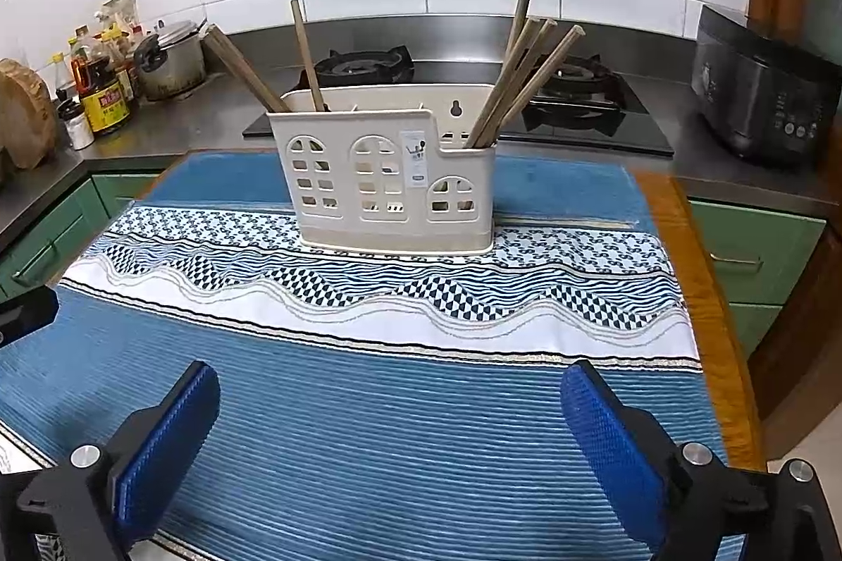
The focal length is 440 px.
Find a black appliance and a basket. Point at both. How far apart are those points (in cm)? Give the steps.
Black appliance: pixel (742, 94), depth ~ 49.7 cm
Basket: pixel (382, 174), depth ~ 35.7 cm
Gap in the image plane ~ 61.1 cm
Depth gap = 49.7 - 35.7 = 14.0 cm
Distance = sqrt(gap in the image plane**2 + depth gap**2) = sqrt(61.1**2 + 14.0**2) = 62.7 cm
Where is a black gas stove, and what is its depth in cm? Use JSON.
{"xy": [585, 107], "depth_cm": 70.0}
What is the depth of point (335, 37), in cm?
102.7
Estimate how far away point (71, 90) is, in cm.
84.6
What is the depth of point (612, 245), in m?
0.381
